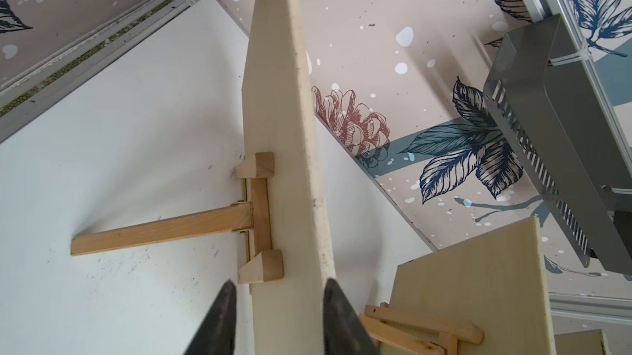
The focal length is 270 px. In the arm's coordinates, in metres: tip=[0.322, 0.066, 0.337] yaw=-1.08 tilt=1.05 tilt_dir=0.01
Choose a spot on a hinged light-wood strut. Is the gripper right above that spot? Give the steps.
Hinged light-wood strut: pixel (163, 231)
Spot straight below the gripper: (112, 272)
Gap right in the picture ~ 0.014 m
Gap up in the picture ~ 0.035 m
Picture right, in the arm's axes = (cos(yaw), sin(yaw)) = (cos(-1.08), sin(-1.08)) = (0.471, -0.882)
Picture up, in the arm's axes = (-sin(yaw), cos(yaw)) = (0.882, 0.471)
Move = gap right * picture right + gap up * picture up = 0.014 * (0.471, -0.882) + 0.035 * (0.882, 0.471) = (0.037, 0.004) m
Goal = tip + move = (0.322, 0.066) + (0.037, 0.004) = (0.359, 0.070) m
Distance to move = sqrt(0.037**2 + 0.004**2) = 0.037 m
Lined up (within 0.02 m)? 0.037 >= 0.02, so no
